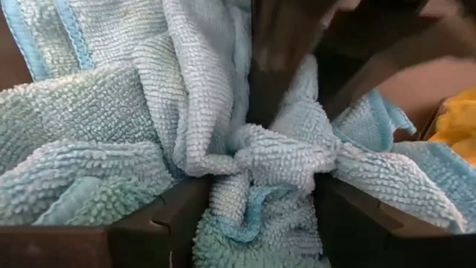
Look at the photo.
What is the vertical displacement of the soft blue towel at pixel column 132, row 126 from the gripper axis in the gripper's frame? The soft blue towel at pixel column 132, row 126 is 2.3 cm up.
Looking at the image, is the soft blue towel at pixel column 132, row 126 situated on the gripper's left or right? left
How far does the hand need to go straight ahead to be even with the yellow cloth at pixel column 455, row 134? Approx. 12.1 cm.
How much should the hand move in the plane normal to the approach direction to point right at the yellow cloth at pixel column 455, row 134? Aligning the claw with the yellow cloth at pixel column 455, row 134 in the tool frame takes 19.8 cm right and 2.4 cm down.
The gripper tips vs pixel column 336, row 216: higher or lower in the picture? In the picture, the gripper tips appear higher than pixel column 336, row 216.
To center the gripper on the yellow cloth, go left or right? That's right.
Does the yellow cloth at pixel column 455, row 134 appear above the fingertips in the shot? Yes.
